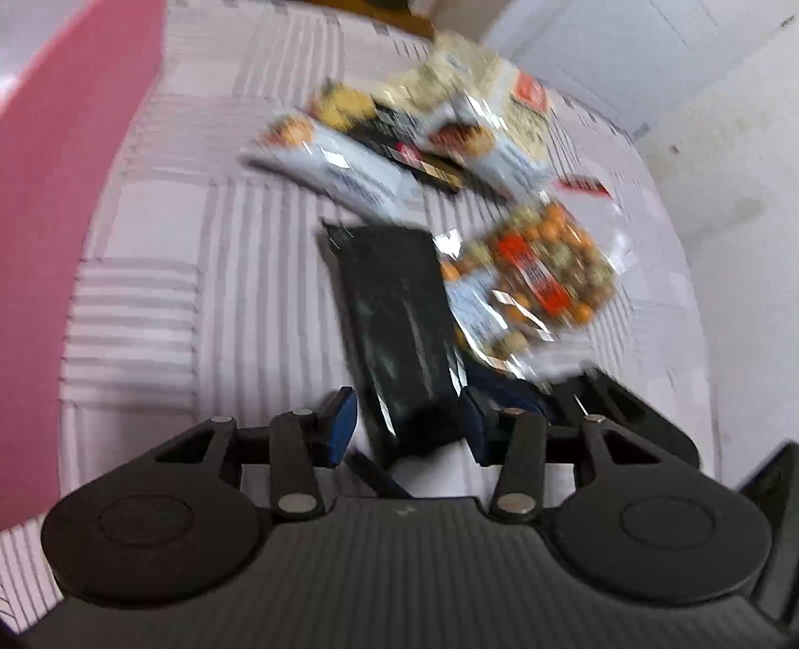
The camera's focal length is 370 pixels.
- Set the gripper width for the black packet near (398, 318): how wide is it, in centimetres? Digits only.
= 4.9
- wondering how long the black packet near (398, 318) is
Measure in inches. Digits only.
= 4.3
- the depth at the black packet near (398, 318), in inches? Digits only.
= 6.7
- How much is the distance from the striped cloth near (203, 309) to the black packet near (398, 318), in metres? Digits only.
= 0.092
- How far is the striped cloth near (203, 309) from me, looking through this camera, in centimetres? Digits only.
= 15.8
